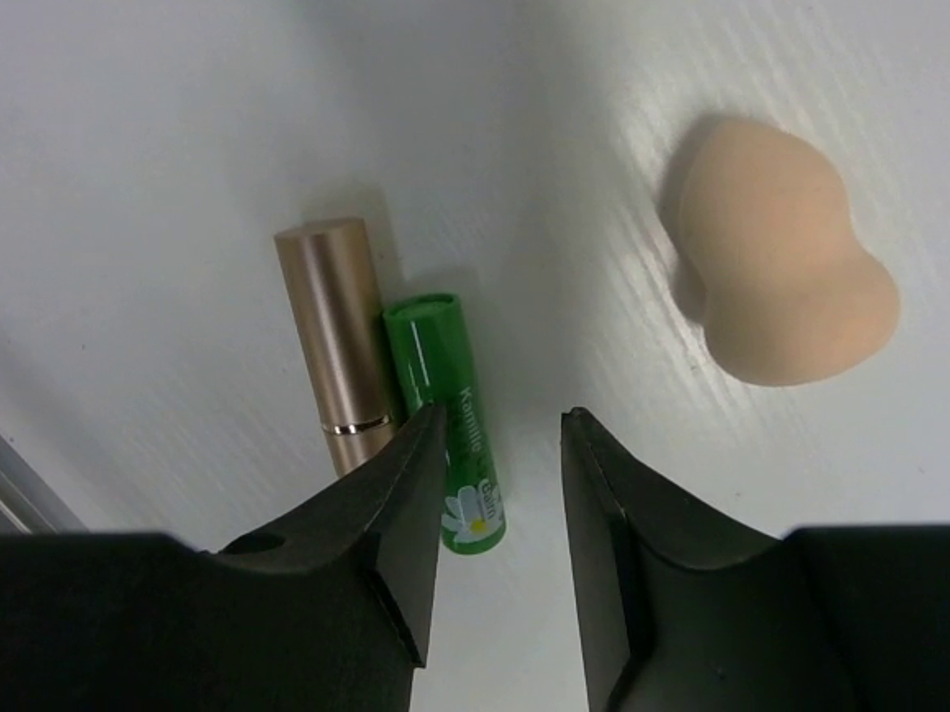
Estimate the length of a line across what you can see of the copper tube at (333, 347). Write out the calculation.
True span ≈ 1.9 cm
Opposite edges: (303, 355), (383, 335)
Span in the image = √((383 − 303)² + (355 − 335)²) = 82 px
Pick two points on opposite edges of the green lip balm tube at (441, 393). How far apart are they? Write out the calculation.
True span ≈ 6.6 cm
Opposite edges: (418, 297), (480, 552)
Span in the image = √((480 − 418)² + (552 − 297)²) = 262 px
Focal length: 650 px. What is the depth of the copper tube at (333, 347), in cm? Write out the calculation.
Depth = focal length × true span / span in the image = 650 × 1.9 / 82 = 15.1 cm
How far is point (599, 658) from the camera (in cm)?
9.6
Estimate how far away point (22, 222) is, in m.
0.161
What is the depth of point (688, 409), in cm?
17.0
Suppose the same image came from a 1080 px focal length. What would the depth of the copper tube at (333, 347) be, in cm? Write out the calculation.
Depth = focal length × true span / span in the image = 1080 × 1.9 / 82 = 25.0 cm
